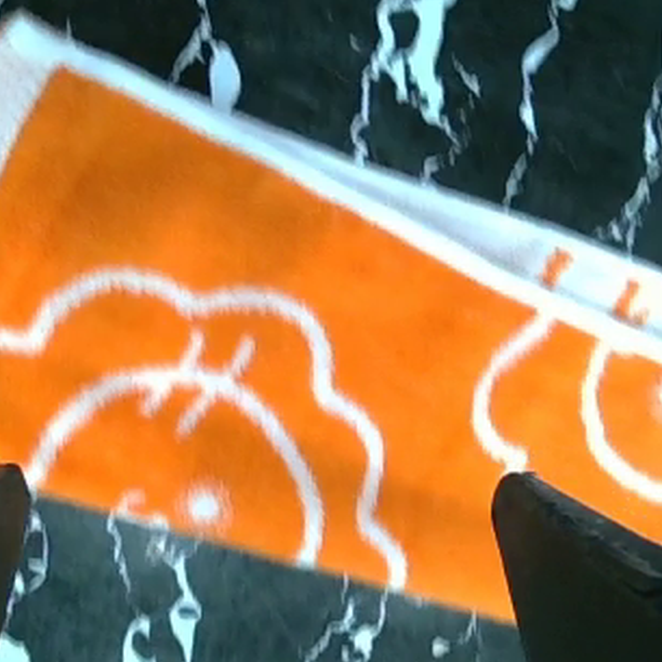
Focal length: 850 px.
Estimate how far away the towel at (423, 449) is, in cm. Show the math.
Physical size ≈ 12.3 cm
Endpoints: (376, 582), (507, 213)
Apparent size = √((507 − 376)² + (582 − 213)²) = 392 px
Depth = focal length × physical size ÷ apparent size = 850 × 12.3 ÷ 392 = 26.7 cm
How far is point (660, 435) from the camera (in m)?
0.290
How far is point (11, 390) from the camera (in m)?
0.234
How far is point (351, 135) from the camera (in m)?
0.241
